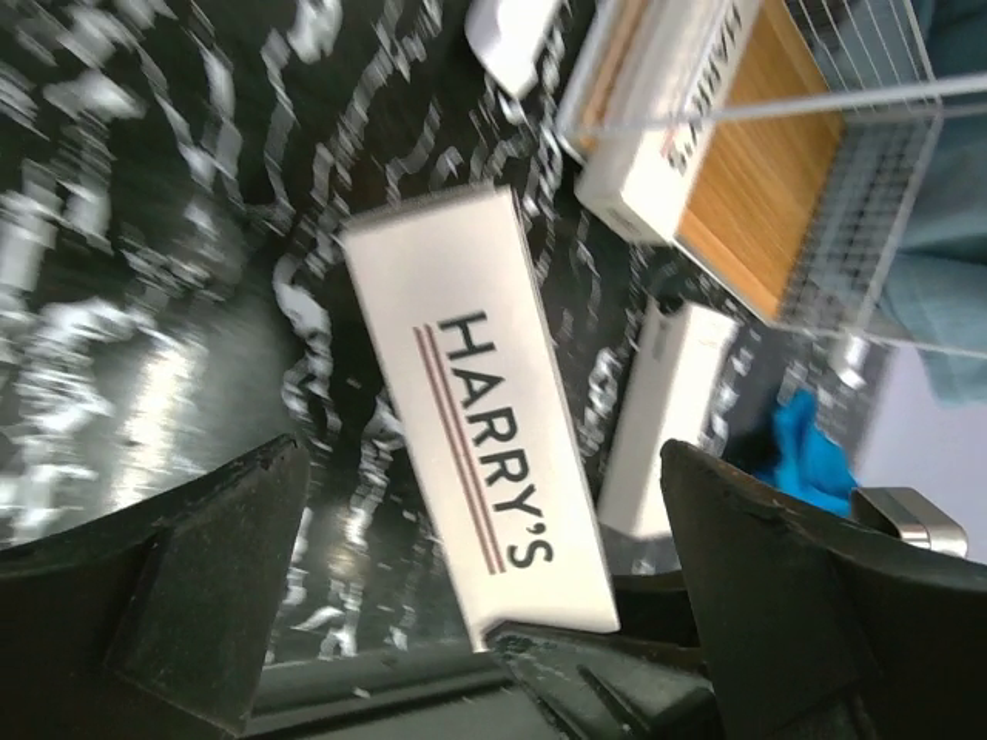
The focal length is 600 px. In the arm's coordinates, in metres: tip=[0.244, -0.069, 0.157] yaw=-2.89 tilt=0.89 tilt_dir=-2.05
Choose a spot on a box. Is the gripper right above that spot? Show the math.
Box: at (440, 265)
Going straight down, the gripper lands at: (271, 353)
Gap right in the image ~ 0.021 m
Gap up in the image ~ 0.042 m
Image right, in the arm's axes = (cos(yaw), sin(yaw)) = (cos(-2.89), sin(-2.89)) = (-0.969, -0.249)
Image up, in the arm's axes = (-sin(yaw), cos(yaw)) = (0.249, -0.969)
Move = gap right * image right + gap up * image up = 0.021 * (-0.969, -0.249) + 0.042 * (0.249, -0.969) = (-0.010, -0.046) m
Target = tip + move = (0.244, -0.069) + (-0.010, -0.046) = (0.234, -0.115) m
Length of the move = sqrt((-0.010)**2 + (-0.046)**2) = 0.047 m
Lined up (within 0.02 m)? 0.047 >= 0.02, so no
